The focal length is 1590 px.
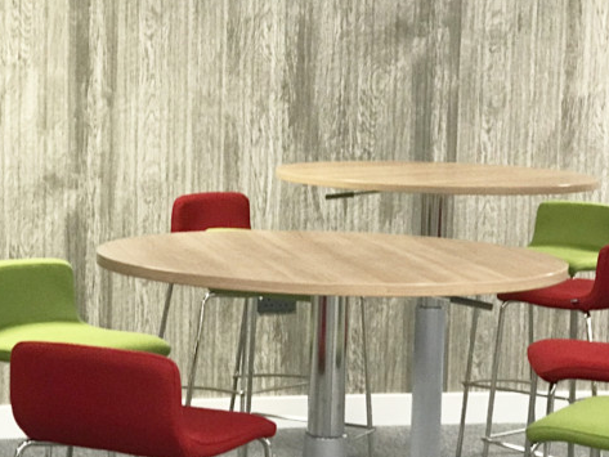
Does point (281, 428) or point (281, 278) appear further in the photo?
point (281, 428)

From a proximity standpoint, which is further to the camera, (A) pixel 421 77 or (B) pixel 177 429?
(A) pixel 421 77

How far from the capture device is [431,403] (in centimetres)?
547

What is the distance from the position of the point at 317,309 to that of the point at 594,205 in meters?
2.64

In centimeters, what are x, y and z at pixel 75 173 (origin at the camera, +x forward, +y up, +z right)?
(639, 22, -93)

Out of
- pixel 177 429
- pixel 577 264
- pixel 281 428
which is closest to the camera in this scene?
pixel 177 429

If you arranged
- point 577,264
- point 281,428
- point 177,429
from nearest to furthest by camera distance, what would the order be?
point 177,429 → point 577,264 → point 281,428

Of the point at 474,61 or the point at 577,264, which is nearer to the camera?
the point at 577,264

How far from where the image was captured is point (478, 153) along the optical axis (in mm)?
6856

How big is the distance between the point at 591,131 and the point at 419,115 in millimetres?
777

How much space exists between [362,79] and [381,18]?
0.27m

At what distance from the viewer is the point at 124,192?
6.45 metres

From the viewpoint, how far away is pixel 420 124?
22.4ft

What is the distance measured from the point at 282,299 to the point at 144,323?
0.58 metres

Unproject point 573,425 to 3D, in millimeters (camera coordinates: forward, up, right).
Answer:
(3340, -411, 560)

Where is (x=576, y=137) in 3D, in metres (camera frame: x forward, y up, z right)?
(6.97, 0.39, 1.17)

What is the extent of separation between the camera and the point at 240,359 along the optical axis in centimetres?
581

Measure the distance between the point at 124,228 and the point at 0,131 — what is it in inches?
25.1

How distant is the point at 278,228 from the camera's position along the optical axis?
667 cm

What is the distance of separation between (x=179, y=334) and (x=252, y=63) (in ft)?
3.82

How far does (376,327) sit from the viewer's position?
22.4 feet

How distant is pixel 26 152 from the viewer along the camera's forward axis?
20.8 ft

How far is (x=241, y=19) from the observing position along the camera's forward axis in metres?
6.56
